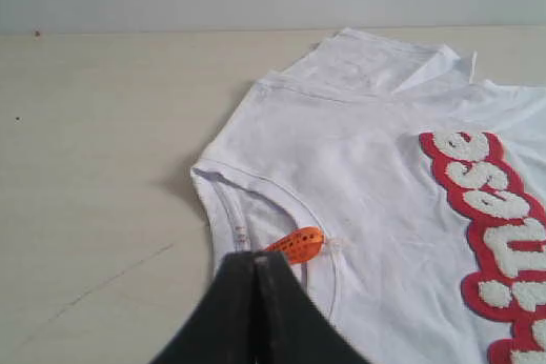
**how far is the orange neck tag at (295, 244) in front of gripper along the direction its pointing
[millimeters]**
190 mm

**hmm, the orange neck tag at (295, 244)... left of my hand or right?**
Right

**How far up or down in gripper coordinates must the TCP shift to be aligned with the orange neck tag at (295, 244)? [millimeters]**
100 mm down

